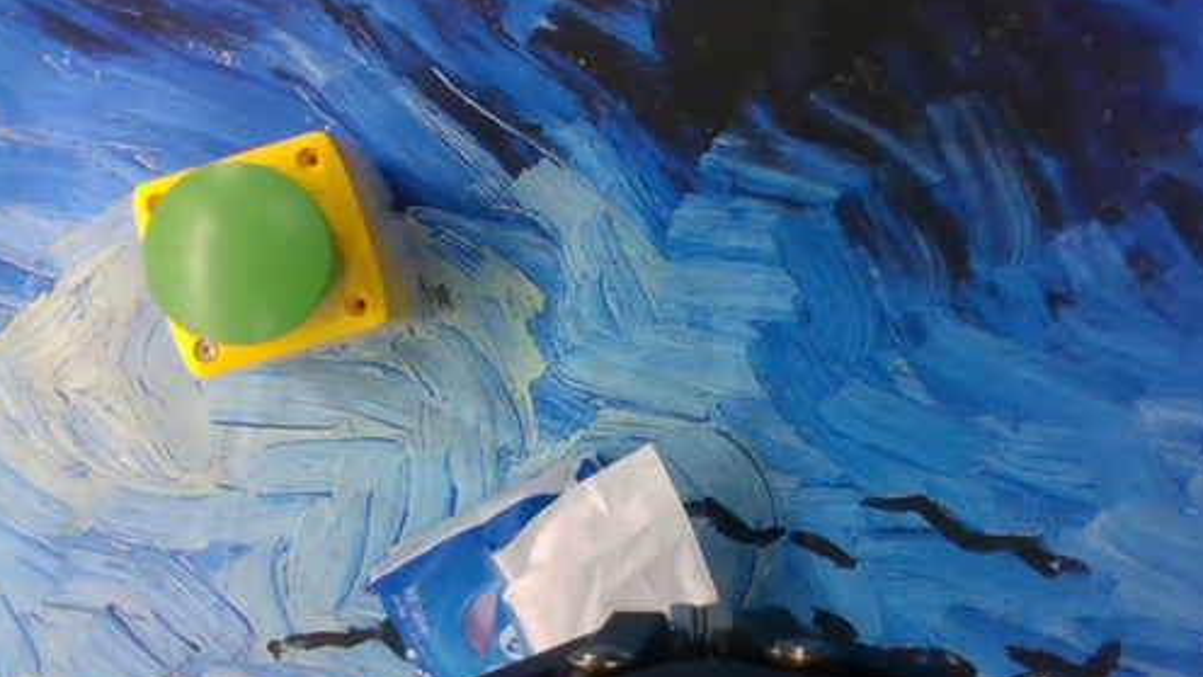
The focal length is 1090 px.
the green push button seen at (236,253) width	2.3 in
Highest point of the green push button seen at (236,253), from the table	3.4 in
